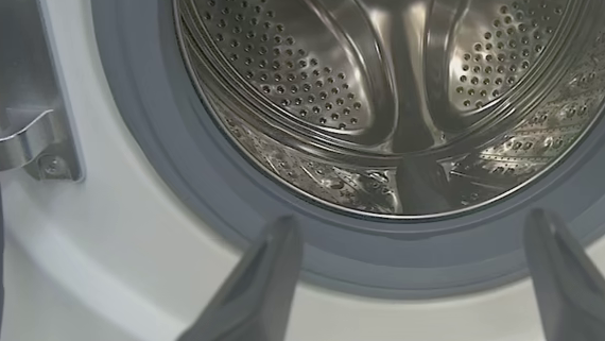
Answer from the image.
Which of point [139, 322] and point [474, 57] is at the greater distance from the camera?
point [474, 57]

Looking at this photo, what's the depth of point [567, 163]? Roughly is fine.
339 mm

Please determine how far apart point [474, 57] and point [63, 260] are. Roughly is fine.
477 mm

